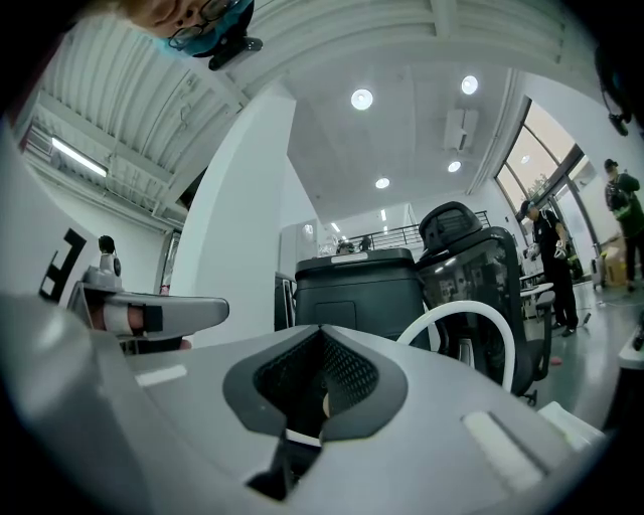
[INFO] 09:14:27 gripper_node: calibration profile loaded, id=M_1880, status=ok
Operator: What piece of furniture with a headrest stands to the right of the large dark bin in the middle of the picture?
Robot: It is a black office chair.
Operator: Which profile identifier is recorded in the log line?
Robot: M_1880
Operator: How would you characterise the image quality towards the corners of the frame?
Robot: The corners are darkened and the view is strongly distorted by a fisheye lens.
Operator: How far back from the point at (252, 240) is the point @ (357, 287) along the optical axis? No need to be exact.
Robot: The additional distance from the camera to the point @ (357, 287), beyond the point at (252, 240), is 14 cm.
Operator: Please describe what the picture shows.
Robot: The picture is a wide-angle view past a grey gripper into a bright white indoor space with a high ceiling, furniture and several people.
